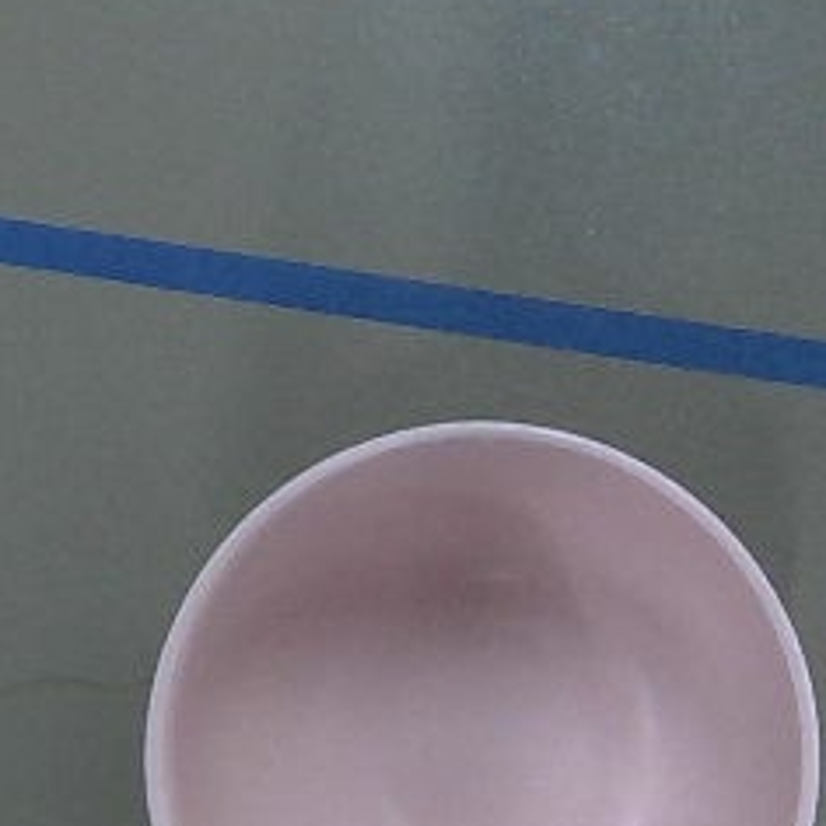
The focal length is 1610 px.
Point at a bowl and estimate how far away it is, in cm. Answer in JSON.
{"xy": [481, 757], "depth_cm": 34.8}
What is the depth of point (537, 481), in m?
0.31
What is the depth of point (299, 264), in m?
0.35
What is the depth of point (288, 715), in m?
0.34
